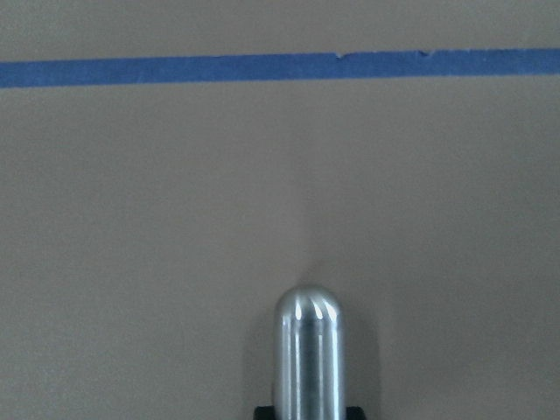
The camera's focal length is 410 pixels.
**What's the depth of the spot at [454, 72] in this frame (inches)? Leave out the unit.**
6.1

**Could you work out the distance between the spot at [234, 45] and the spot at [284, 194] (inches)? Leave out the unit.**
2.4

**Estimate depth: the spot at [234, 45]. Give it in inches. Leave out the unit.**
6.1

**Please tell me the depth of the spot at [368, 41] as seen from the camera. Give it in inches. Leave out the unit.**
6.1

**In this image, is the spot at [399, 239] over 10 inches away from the camera?**
Nope.

**Tell me the distance from the camera to the spot at [84, 185]. Give it in inches. Leave out the unit.**
6.2

**Along the viewing direction, how far away is the spot at [103, 276] (inches)? Leave out the unit.**
6.3

